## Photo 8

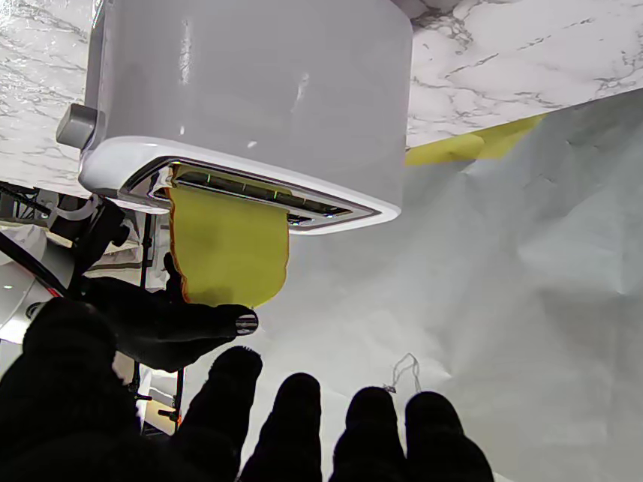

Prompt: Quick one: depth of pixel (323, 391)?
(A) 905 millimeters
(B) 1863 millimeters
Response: A

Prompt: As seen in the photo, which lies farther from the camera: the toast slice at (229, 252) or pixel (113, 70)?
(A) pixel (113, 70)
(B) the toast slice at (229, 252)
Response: B

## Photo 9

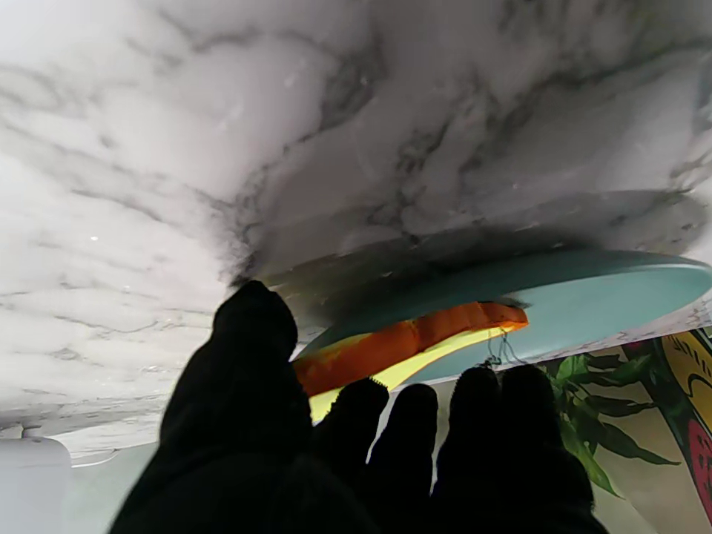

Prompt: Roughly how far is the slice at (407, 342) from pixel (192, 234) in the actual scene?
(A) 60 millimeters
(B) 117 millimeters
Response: A

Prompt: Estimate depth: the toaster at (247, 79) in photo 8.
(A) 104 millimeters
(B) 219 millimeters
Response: B

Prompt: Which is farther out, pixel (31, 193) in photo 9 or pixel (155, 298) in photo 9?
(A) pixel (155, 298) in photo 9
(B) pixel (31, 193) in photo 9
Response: A

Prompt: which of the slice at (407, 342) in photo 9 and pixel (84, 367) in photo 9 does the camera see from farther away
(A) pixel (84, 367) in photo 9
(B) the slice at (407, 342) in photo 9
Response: A

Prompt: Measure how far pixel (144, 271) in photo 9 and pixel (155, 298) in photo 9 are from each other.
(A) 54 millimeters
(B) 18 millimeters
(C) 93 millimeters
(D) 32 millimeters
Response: B

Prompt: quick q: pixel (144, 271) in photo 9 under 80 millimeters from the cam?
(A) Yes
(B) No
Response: B

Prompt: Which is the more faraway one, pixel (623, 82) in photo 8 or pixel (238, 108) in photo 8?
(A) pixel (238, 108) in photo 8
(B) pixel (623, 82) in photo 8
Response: B

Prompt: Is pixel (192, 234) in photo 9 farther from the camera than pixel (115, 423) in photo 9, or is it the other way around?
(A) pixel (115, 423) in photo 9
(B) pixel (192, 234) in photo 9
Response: A

